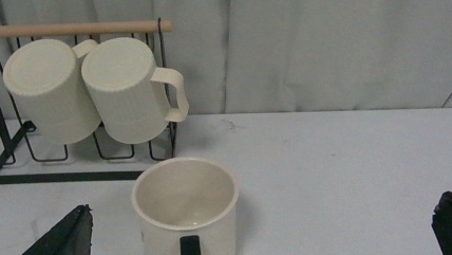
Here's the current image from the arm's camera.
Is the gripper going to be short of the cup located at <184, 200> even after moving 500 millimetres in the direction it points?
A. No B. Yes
A.
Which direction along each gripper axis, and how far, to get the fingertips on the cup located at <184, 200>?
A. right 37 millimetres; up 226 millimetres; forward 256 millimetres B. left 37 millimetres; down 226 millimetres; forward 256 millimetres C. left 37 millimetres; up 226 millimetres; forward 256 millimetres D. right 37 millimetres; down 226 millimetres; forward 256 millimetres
B.
